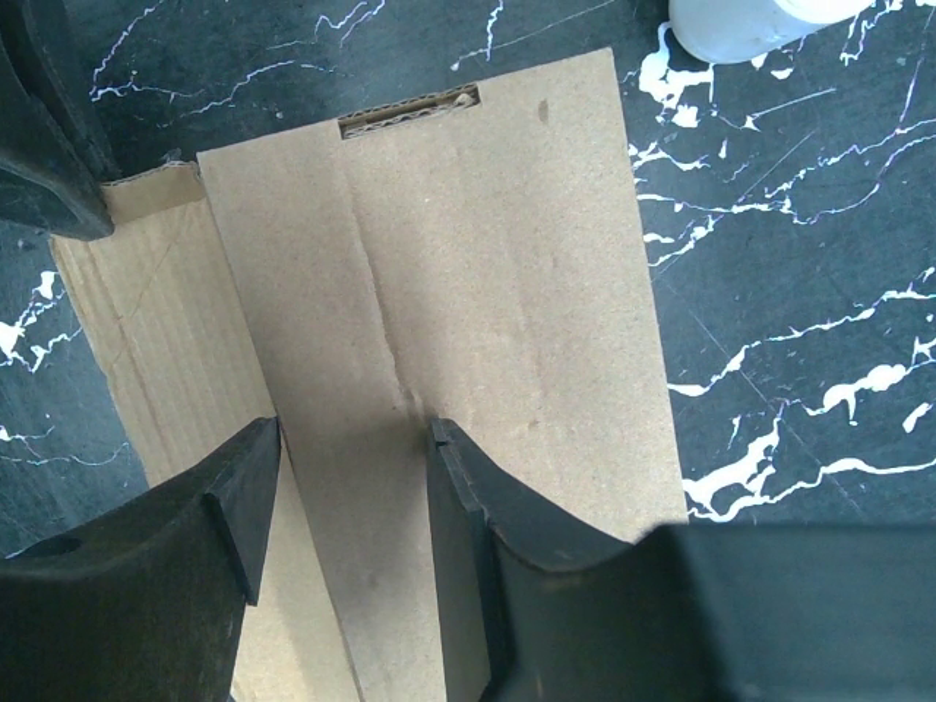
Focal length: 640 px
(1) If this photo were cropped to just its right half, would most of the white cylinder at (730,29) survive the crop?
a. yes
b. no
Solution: a
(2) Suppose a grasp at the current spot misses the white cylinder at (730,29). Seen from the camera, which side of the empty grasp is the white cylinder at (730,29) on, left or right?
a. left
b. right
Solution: b
